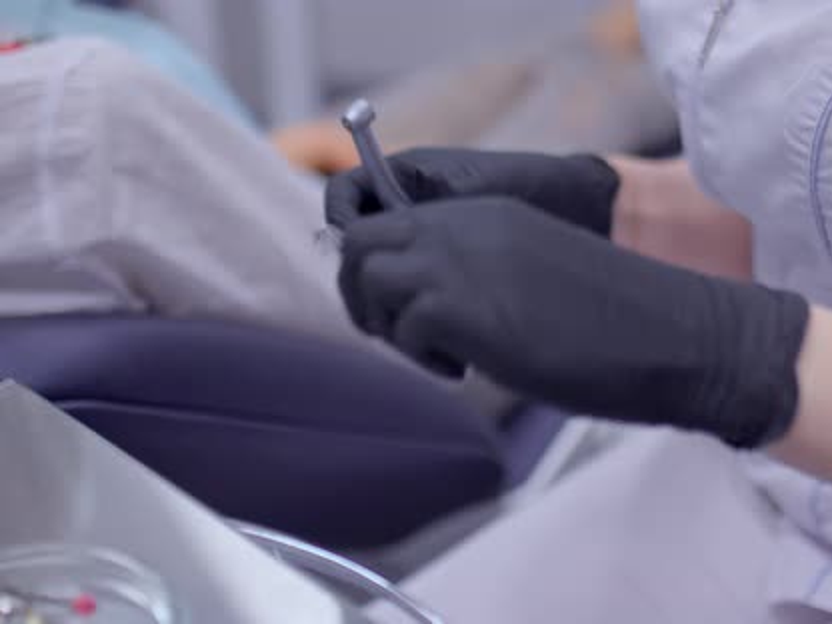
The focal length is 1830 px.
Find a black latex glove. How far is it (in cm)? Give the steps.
Pixel: (577, 319)
Endpoints: (345, 251), (793, 383)
Apparent size = √((793 − 345)² + (383 − 251)²) = 467 px
True size ≈ 18.5 cm
Depth = focal length × true size ÷ apparent size = 1830 × 18.5 ÷ 467 = 72.5 cm
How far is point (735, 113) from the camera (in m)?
0.928
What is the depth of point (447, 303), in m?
0.703
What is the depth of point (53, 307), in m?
1.025
